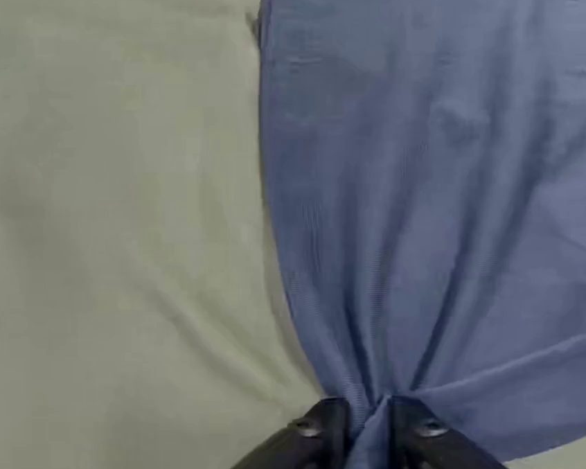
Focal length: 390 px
Estimate how far pixel (183,10) lies from pixel (26,223) in the physical scene.
[A] 5.1 cm [B] 34.2 cm [C] 18.1 cm [D] 9.6 cm
[C] 18.1 cm
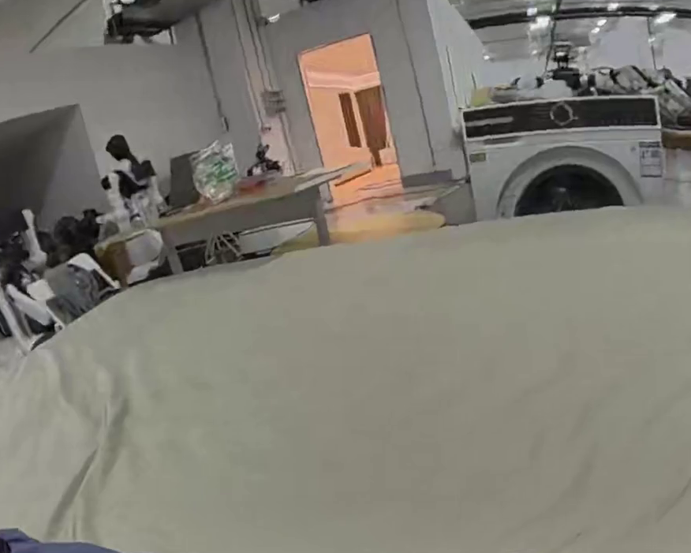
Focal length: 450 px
Estimate how far pixel (536,382) lies from pixel (420,36) in the physical scene.
[A] 365.9 cm [B] 631.4 cm [C] 1880.2 cm [D] 1089.5 cm
[B] 631.4 cm
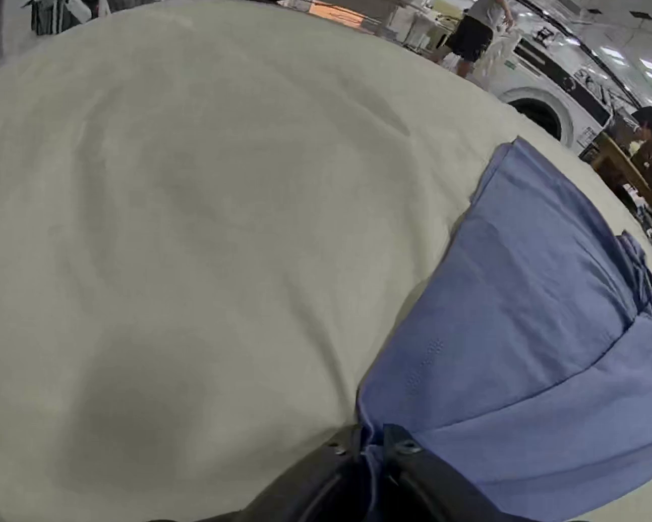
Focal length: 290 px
Estimate how far pixel (544,89) lies from pixel (508,85) in the physical scene.
[A] 32.0 cm [B] 16.7 cm
[B] 16.7 cm
